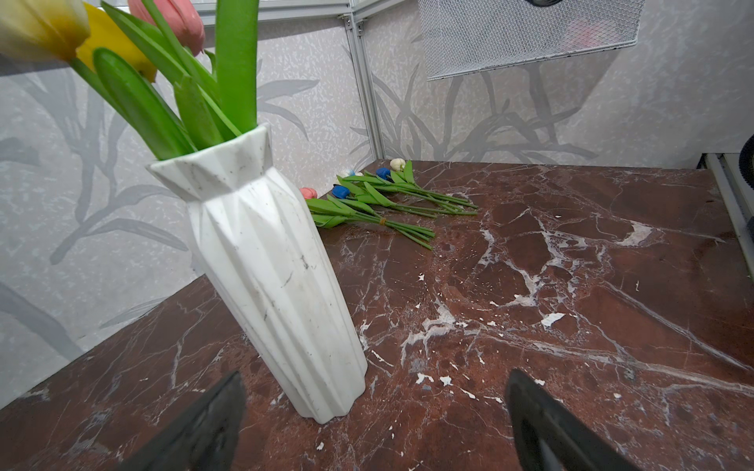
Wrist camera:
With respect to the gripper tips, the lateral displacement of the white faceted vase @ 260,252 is 7 cm to the left.
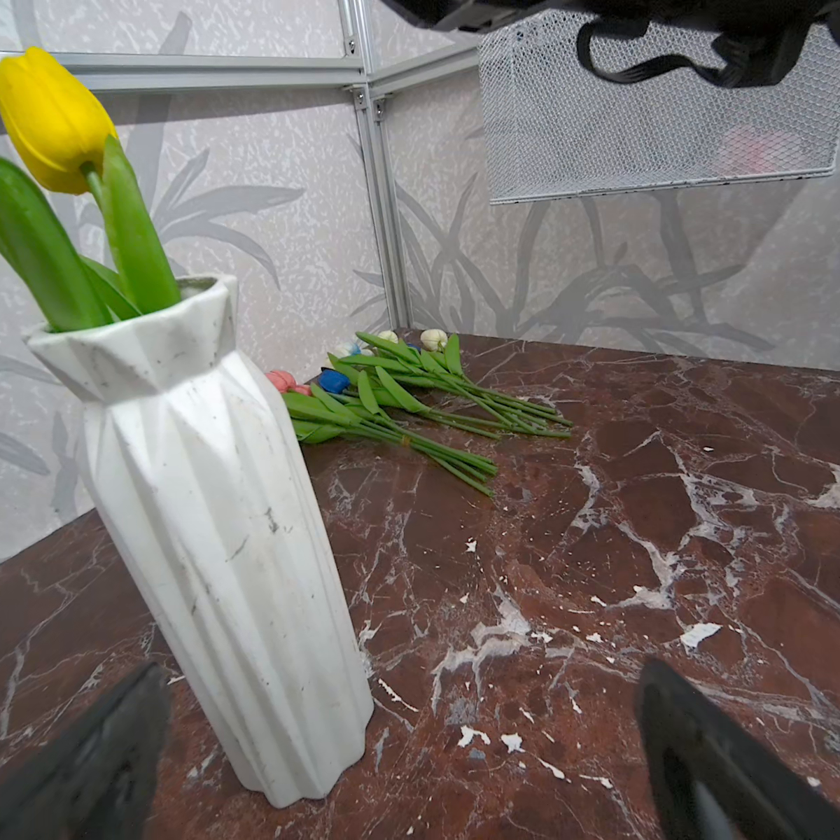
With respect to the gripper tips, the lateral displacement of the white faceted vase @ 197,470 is 7 cm to the left.
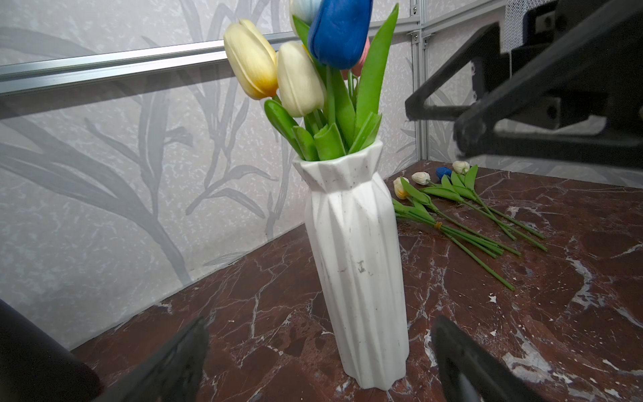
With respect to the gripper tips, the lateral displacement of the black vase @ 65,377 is 32 cm to the left.
